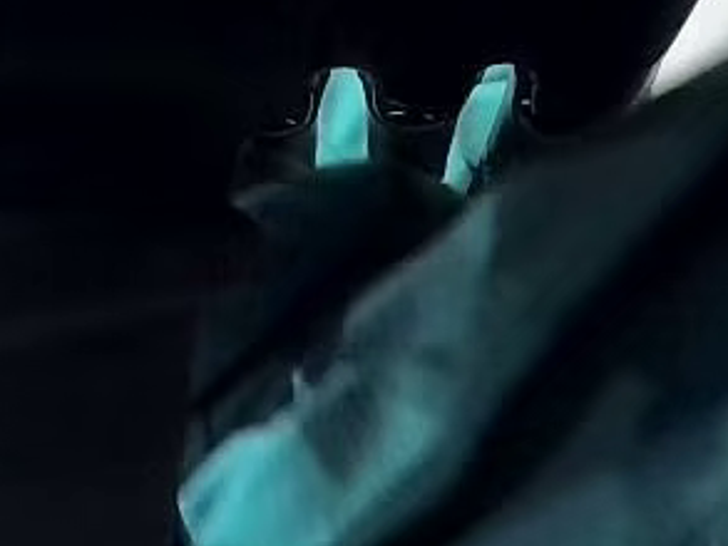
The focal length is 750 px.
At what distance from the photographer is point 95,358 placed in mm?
51

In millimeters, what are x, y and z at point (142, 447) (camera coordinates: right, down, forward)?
(-17, 13, 56)

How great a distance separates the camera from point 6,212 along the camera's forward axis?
0.046 m

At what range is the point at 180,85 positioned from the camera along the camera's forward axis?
51 mm

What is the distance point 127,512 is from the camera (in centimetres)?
5.4

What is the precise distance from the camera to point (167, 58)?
0.050m

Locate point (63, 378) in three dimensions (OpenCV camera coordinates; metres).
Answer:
(-0.020, 0.007, 0.049)

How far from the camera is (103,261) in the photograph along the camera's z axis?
50mm

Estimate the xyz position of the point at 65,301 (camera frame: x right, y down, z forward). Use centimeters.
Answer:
(-1.9, 0.2, 4.8)

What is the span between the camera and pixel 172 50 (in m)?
0.050

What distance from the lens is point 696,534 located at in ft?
0.232

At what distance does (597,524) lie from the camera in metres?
0.073
